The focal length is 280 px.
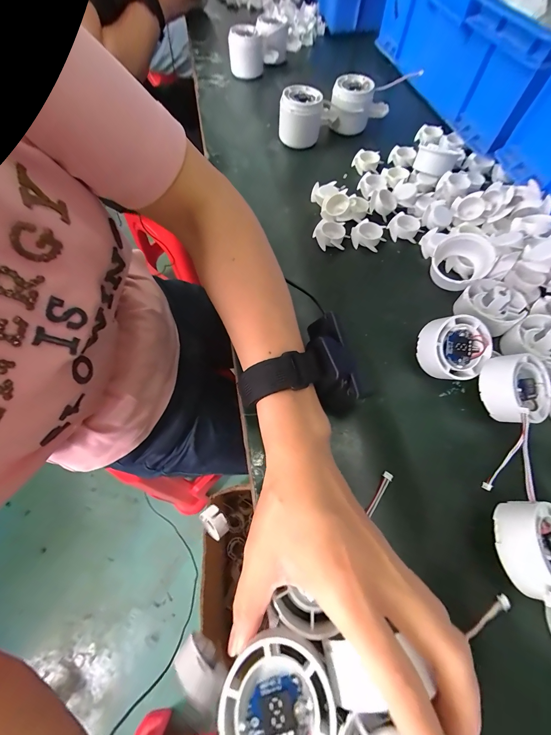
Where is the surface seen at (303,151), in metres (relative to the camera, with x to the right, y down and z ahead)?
(0.042, -0.320, 0.414)

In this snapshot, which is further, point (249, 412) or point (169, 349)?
point (169, 349)

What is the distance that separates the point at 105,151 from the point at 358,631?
295 mm

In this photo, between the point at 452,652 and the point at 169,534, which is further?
the point at 169,534

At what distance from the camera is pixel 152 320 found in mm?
381

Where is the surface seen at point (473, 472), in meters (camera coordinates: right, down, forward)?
(0.158, 0.084, 0.223)

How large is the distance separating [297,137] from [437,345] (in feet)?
1.19

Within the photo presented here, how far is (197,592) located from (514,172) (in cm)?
86.0

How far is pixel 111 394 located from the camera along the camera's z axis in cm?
33.8

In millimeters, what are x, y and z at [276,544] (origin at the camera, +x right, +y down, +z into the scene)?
(1, 99, 156)

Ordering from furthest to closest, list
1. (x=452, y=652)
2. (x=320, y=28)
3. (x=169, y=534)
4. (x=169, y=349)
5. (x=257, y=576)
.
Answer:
(x=169, y=534), (x=320, y=28), (x=169, y=349), (x=257, y=576), (x=452, y=652)

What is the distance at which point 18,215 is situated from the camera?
15.1 centimetres

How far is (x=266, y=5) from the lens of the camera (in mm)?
590

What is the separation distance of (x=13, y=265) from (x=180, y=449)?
1.072 feet

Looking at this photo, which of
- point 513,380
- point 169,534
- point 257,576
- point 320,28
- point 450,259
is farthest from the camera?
point 169,534

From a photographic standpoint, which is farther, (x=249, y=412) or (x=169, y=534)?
(x=169, y=534)

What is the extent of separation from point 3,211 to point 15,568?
3.471 ft

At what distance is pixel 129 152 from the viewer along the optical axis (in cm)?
17.8

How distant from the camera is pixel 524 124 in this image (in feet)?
1.28

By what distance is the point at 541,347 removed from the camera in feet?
0.82

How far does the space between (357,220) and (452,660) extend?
0.38 metres

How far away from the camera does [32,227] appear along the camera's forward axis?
0.16 m

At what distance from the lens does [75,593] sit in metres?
0.77
